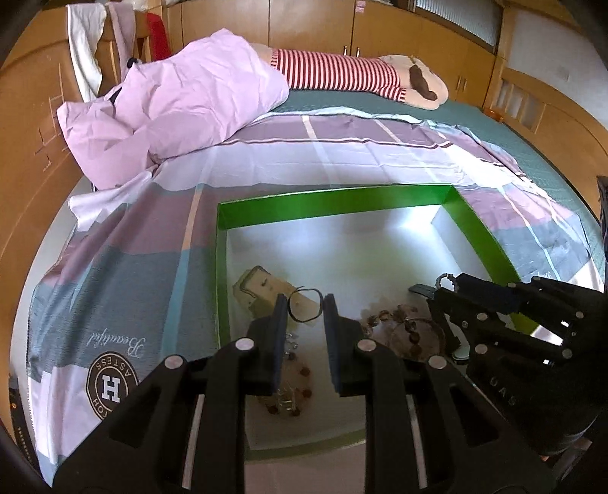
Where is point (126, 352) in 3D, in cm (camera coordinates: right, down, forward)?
(-18.1, 11.3, 16.7)

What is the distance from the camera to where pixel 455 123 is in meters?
0.671

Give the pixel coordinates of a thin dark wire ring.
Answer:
(305, 305)

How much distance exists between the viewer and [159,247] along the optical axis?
254 mm

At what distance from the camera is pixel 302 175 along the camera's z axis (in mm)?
361

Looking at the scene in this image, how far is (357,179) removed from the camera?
36.2cm

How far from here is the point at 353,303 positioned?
0.734 ft

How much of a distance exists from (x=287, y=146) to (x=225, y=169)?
13.1 cm

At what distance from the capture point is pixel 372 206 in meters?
0.248

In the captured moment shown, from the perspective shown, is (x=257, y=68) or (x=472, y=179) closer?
(x=472, y=179)

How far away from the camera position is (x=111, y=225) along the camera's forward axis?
0.776 feet

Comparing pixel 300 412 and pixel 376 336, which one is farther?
pixel 376 336

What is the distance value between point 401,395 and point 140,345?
236mm

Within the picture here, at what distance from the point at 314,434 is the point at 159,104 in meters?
0.557

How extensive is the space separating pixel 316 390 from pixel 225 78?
1.848 ft

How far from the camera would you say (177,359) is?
0.211 ft

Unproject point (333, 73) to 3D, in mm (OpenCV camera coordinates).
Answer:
(111, -628, 707)

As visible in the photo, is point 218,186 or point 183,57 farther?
point 183,57
